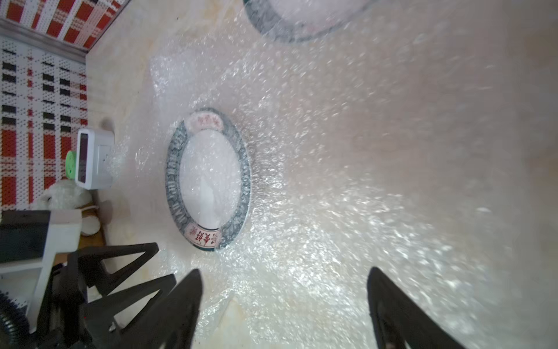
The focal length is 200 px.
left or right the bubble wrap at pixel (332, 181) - Right
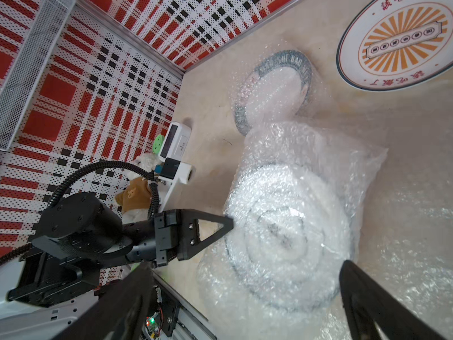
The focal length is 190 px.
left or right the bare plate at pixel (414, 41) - Right
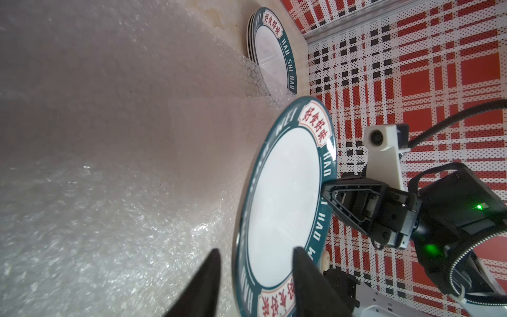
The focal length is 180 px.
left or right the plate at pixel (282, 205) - Right
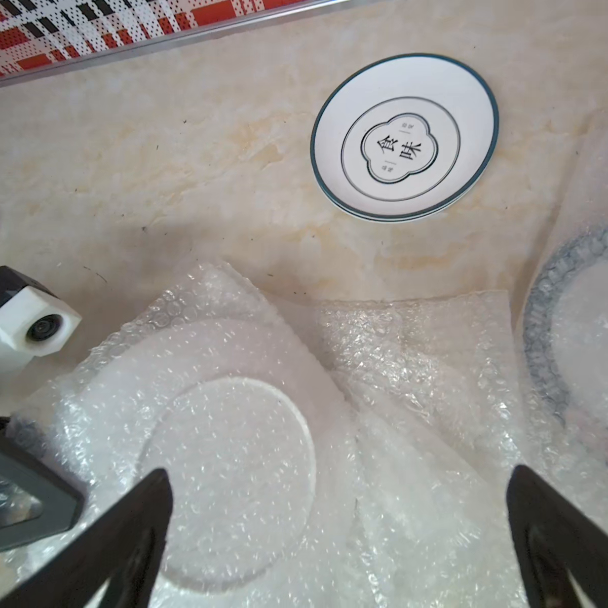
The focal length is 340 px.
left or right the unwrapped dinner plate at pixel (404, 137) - Right
